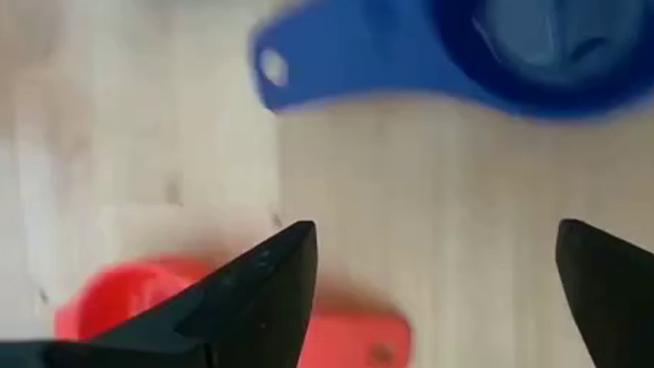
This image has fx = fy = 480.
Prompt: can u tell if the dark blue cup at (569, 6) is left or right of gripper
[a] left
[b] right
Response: [b]

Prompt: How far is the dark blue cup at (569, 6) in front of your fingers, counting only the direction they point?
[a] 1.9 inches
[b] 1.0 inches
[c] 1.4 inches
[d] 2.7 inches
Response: [d]

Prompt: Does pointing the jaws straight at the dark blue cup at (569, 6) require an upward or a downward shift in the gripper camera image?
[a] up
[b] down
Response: [a]

